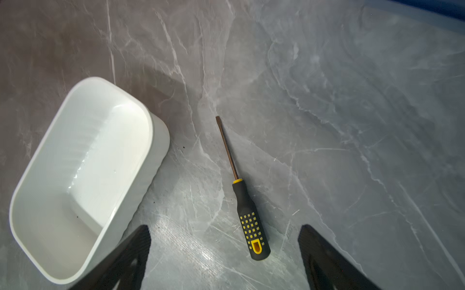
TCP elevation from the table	14.5 cm
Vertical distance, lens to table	24.3 cm
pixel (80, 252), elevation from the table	2.6 cm
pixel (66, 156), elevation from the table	2.9 cm
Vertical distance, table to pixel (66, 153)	3.1 cm
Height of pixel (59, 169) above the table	2.9 cm
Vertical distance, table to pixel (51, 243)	3.9 cm
